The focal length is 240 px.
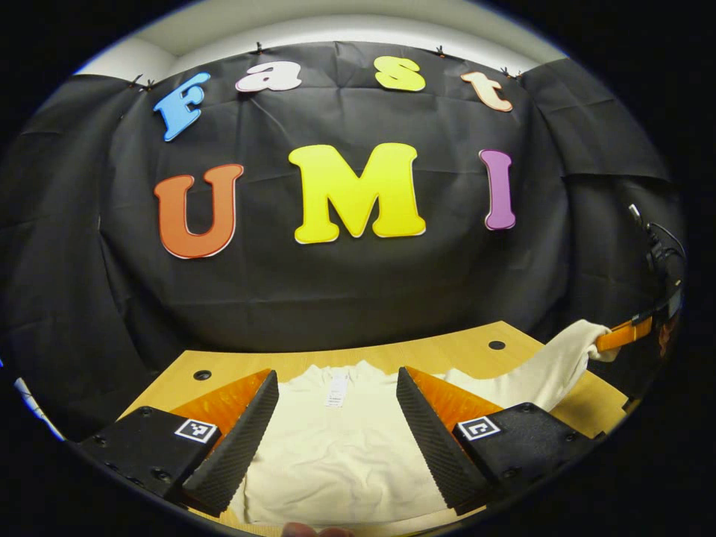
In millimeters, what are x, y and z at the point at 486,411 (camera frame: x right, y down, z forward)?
(62, 75, 81)

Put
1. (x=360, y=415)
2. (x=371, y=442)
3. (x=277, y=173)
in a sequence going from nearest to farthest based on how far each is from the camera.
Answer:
1. (x=371, y=442)
2. (x=360, y=415)
3. (x=277, y=173)

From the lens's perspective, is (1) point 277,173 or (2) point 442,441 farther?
(1) point 277,173

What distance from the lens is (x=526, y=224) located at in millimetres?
669

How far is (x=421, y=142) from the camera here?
586mm

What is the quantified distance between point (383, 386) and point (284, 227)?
19.50 inches

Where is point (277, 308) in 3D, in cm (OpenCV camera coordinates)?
(-22.0, 12.5, 62.1)

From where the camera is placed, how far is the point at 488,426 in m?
0.062

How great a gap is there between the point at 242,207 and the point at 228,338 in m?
0.445

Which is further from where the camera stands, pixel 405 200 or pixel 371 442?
pixel 405 200

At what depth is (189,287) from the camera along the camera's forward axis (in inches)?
22.69

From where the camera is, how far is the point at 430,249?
63.4 centimetres

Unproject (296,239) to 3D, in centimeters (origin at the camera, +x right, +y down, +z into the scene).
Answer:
(-15.7, -8.6, 59.2)

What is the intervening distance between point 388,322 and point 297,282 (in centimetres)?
28.8

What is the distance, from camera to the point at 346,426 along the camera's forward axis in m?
0.323

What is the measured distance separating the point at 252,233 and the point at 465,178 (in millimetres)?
626

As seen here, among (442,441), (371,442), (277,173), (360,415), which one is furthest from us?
(277,173)

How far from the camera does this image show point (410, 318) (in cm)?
67.5

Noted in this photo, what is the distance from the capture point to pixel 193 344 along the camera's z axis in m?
0.615

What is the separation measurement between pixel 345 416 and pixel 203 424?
37.7 cm

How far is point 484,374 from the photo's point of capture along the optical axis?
448 millimetres

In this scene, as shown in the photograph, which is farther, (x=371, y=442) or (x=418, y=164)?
(x=418, y=164)

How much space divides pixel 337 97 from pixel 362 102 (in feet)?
0.252
